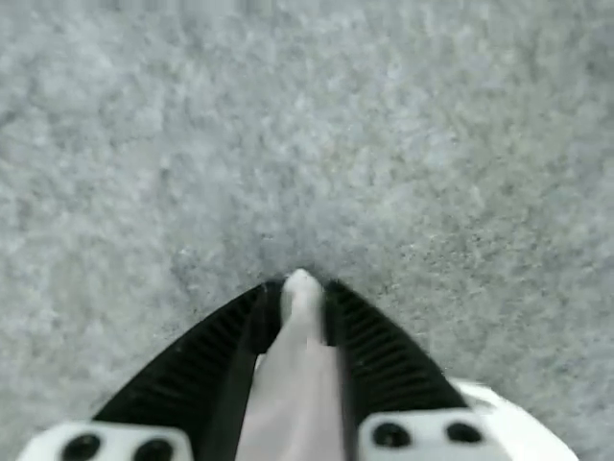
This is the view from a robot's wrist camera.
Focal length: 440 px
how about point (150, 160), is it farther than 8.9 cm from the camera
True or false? True.
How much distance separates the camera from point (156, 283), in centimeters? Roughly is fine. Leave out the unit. 14
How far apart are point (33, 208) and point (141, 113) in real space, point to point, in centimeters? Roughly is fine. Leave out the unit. 4
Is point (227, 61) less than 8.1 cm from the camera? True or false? False.
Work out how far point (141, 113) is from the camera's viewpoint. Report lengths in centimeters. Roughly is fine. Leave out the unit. 12
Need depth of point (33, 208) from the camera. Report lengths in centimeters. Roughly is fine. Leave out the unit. 13
